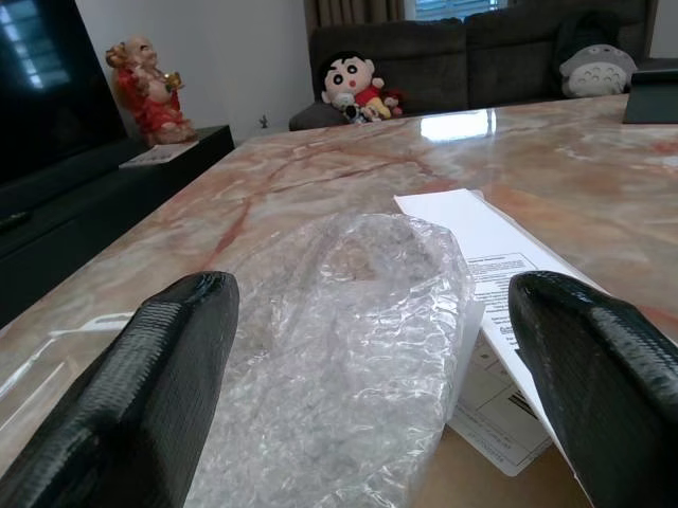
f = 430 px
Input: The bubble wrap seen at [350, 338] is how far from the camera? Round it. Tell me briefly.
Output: Looks like 17 cm.
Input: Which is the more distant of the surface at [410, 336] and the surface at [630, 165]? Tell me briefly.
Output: The surface at [630, 165] sits farther back.
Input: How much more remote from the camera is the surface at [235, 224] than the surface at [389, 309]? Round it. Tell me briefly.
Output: Close to 30 cm.
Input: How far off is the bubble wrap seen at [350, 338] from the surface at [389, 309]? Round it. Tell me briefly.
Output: I'd say 2 cm.
